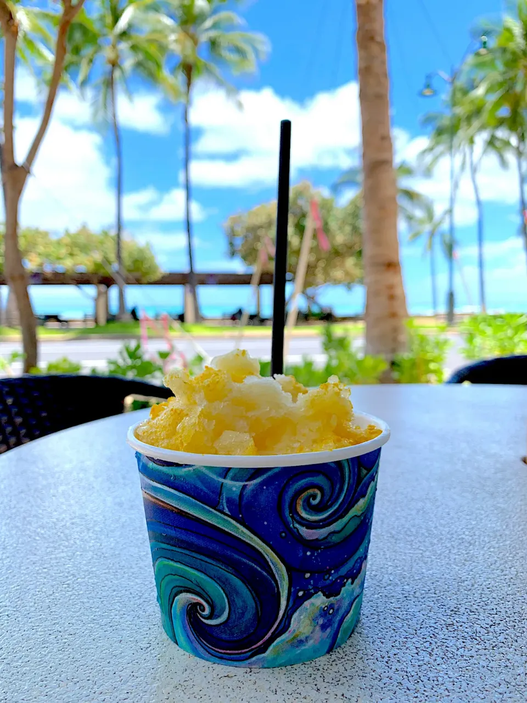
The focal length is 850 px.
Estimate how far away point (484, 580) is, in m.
0.397
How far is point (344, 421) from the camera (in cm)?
38.7
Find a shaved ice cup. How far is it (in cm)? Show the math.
Pixel: (261, 547)
Edge pixels: (155, 577), (373, 514)
Apparent size = √((373 − 155)² + (577 − 514)²) = 227 px
Actual size ≈ 10.1 cm
Depth = focal length × actual size ÷ apparent size = 850 × 10.1 ÷ 227 = 37.8 cm
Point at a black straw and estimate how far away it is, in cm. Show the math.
Pixel: (281, 255)
Edge pixels: (276, 373), (285, 120)
Apparent size = √((285 − 276)² + (373 − 120)²) = 253 px
Actual size ≈ 12.0 cm
Depth = focal length × actual size ÷ apparent size = 850 × 12.0 ÷ 253 = 40.3 cm
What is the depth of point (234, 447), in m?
0.381
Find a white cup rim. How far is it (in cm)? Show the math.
Pixel: (265, 457)
Edge pixels: (135, 449), (388, 439)
Apparent size = √((388 − 135)² + (449 − 439)²) = 253 px
Actual size ≈ 11.2 cm
Depth = focal length × actual size ÷ apparent size = 850 × 11.2 ÷ 253 = 37.6 cm
